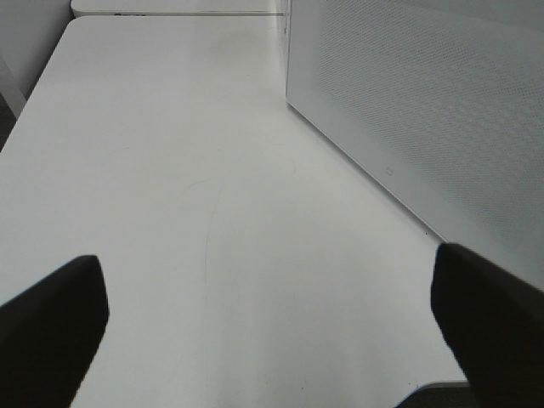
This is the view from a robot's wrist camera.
[INFO] 3D distance between point (172, 25) and point (152, 123): 24 centimeters
[INFO] closer: point (172, 25) or point (270, 292): Point (270, 292)
[INFO] range point (66, 325) to point (270, 292): 29 centimeters
[INFO] point (66, 325) depth value: 10 centimeters
